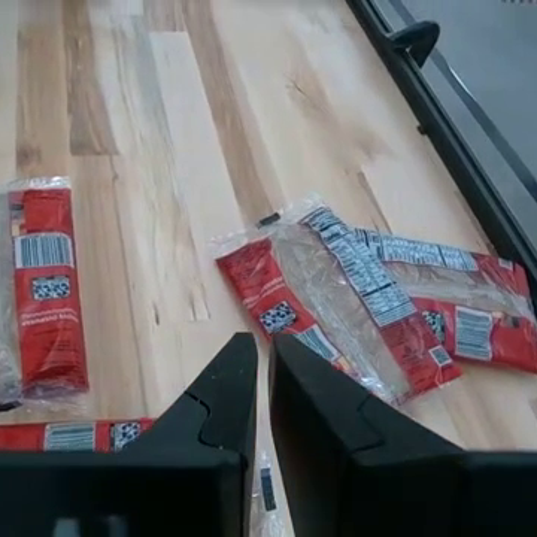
Operator: If the red popcorn bag at (469, 288) slid sideways at a constant speed, which way, left or right, would get it out of the photo sooner?
Robot: right
Operator: When listing objects in order starting from the image's right edge, does the red plastic packet at (103, 437) come after or before the gripper?
Robot: after
